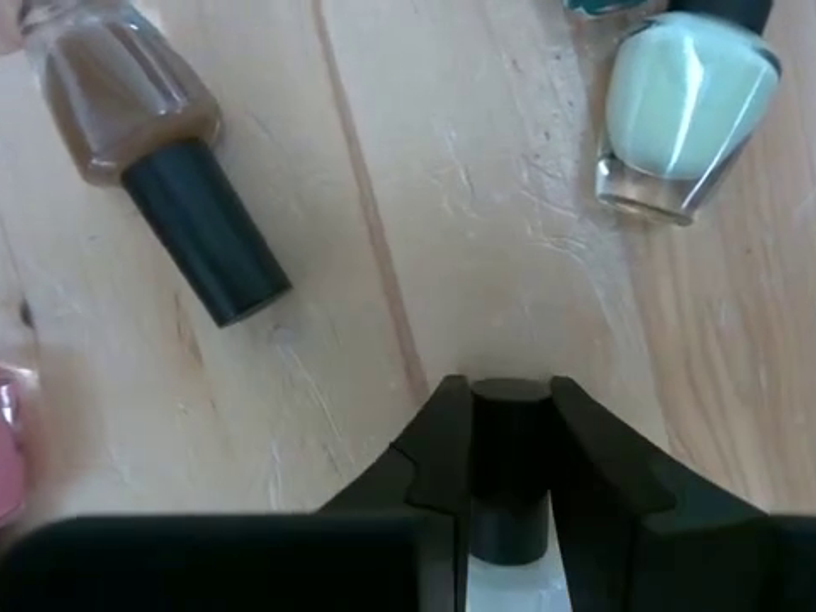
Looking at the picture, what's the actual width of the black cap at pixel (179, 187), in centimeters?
1.5 cm.
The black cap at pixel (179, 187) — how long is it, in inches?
1.2 in.
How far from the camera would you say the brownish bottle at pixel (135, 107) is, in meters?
0.090 m.
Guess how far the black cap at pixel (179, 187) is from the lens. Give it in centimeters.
9.2 cm.
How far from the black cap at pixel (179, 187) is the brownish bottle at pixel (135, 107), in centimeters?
1.5 cm.
